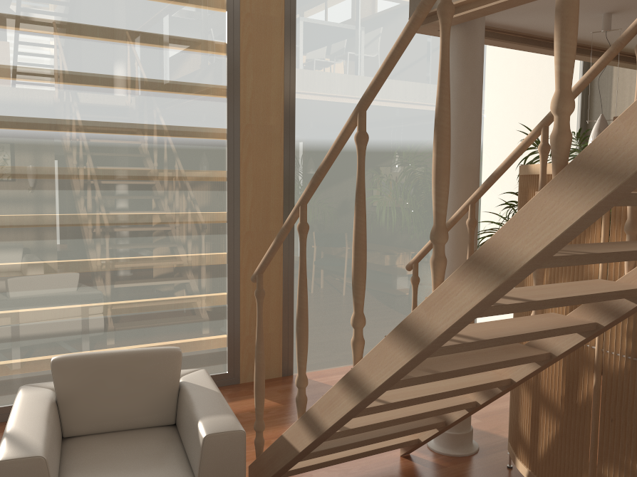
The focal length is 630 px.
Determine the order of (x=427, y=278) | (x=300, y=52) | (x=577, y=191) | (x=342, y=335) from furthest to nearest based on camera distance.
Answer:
(x=427, y=278), (x=342, y=335), (x=300, y=52), (x=577, y=191)

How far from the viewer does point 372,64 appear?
5.21m

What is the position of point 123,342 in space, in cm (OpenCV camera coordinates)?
(-134, 72, 437)

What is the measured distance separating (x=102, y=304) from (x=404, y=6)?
3407 mm

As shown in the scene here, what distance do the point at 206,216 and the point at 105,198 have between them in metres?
0.71

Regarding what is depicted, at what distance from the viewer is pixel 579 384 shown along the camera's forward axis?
2720 mm

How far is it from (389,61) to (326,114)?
3.05m

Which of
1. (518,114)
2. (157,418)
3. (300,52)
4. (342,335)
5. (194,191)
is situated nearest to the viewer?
(157,418)

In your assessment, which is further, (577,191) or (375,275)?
(375,275)

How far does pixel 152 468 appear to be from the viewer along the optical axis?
2.52 m

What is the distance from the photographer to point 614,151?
1320mm

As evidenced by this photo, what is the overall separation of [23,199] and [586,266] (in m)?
3.28

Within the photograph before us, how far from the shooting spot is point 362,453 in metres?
3.23

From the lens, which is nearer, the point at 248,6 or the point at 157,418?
the point at 157,418

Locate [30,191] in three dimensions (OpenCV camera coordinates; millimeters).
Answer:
(-1811, -293, 4001)

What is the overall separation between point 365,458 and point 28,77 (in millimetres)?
3065

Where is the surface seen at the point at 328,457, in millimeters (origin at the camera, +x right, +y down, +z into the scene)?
(52, 1101, 3169)

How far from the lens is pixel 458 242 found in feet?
11.5

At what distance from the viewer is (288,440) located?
2.70 metres

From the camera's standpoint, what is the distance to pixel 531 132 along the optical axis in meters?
2.69

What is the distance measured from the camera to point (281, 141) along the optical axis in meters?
4.84

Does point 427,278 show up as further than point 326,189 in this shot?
Yes

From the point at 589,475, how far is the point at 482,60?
2.15 metres
